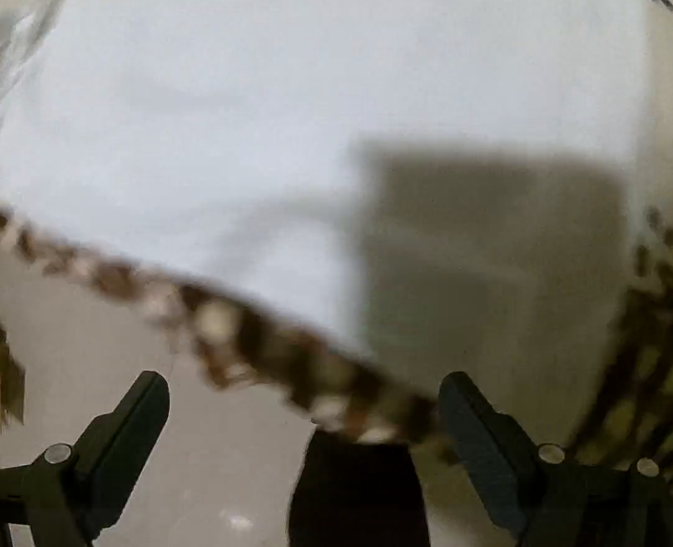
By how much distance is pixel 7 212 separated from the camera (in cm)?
18.8

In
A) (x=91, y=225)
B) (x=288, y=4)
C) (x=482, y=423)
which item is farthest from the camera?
(x=91, y=225)

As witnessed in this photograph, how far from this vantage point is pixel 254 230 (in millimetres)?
133

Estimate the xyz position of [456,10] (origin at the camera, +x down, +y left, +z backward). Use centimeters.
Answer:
(-9.4, -4.6, -10.9)

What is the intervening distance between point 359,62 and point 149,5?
106mm

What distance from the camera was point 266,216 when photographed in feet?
0.42

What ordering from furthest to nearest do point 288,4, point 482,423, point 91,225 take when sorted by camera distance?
1. point 91,225
2. point 288,4
3. point 482,423

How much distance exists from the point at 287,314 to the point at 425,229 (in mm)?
59

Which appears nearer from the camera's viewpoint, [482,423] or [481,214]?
[482,423]

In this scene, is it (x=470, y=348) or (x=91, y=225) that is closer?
(x=470, y=348)

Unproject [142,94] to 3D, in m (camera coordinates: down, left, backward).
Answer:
(-0.077, 0.082, -0.134)

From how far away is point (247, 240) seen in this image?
0.14 m

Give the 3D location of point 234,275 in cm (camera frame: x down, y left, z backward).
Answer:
(0.1, 3.8, -14.1)

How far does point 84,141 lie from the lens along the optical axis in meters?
0.14

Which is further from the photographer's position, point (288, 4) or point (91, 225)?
point (91, 225)

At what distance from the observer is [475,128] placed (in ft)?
0.37

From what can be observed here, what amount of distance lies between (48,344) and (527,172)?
1064 mm

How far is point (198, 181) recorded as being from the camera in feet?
0.43

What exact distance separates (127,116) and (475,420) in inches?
6.77

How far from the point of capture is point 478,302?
0.13 metres

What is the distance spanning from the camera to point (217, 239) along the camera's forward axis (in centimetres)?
13.9

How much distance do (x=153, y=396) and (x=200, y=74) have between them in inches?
4.64
